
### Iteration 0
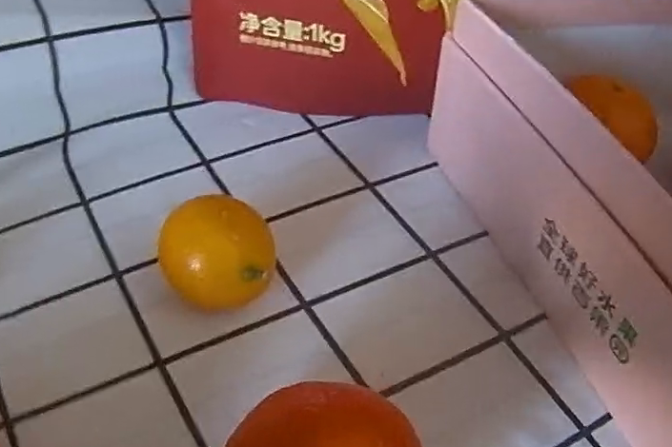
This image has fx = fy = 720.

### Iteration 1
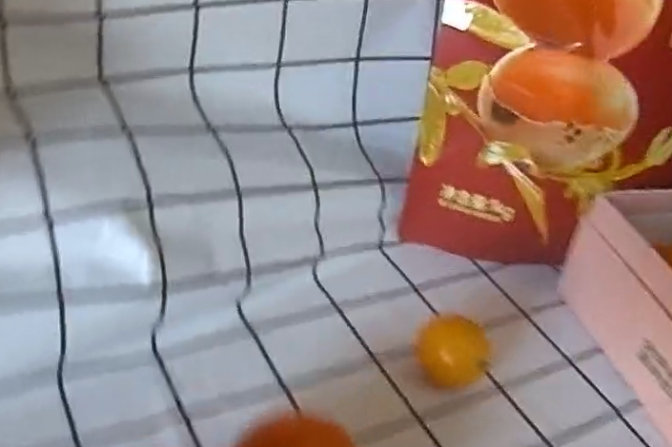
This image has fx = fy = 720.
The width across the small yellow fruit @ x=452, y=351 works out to 36 mm.
